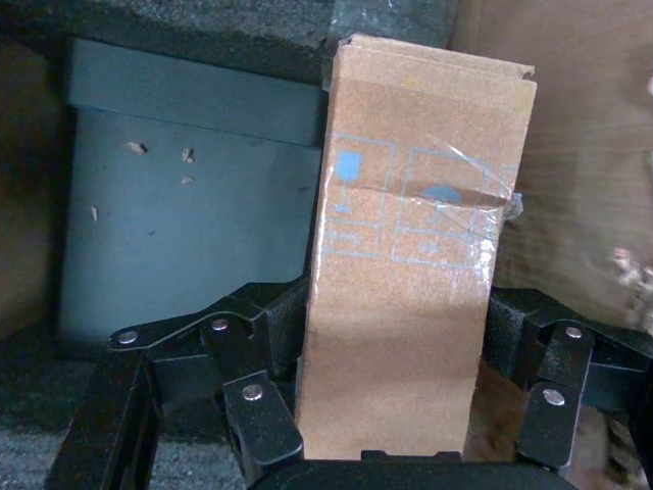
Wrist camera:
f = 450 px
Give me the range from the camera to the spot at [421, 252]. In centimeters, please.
12.2 cm
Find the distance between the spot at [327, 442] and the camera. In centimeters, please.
13.3 cm
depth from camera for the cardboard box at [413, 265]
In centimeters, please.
12.3 cm
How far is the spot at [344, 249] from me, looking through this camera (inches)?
4.8 in
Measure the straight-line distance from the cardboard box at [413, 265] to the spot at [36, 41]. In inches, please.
11.2 in
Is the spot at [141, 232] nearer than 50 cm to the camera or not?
Yep
